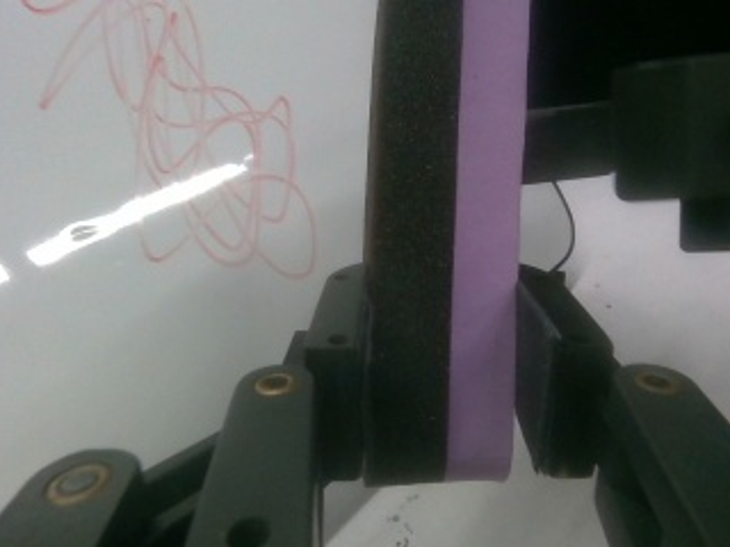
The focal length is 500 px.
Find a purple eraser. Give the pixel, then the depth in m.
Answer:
(450, 229), 0.081 m

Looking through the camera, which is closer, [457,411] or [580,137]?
[457,411]

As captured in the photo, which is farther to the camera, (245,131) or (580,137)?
(245,131)

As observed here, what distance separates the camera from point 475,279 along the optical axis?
0.08 m

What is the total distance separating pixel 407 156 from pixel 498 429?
0.160 ft

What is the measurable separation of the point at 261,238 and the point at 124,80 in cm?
7.9

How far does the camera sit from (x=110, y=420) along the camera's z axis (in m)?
0.17

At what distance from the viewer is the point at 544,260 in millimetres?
296

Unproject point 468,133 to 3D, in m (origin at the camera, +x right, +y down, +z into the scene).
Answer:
(0.017, -0.023, 0.081)

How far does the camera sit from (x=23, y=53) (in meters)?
0.18

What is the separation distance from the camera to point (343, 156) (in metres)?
0.24

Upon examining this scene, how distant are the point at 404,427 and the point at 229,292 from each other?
129mm

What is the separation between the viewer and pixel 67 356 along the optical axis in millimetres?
164

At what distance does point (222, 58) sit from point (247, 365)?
0.435ft

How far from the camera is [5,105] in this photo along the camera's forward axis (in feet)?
0.56

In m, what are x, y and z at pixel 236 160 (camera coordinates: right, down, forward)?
(-0.053, -0.047, 0.209)

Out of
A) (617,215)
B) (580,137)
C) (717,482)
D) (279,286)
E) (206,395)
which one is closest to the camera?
(717,482)

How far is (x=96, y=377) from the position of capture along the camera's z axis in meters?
0.17
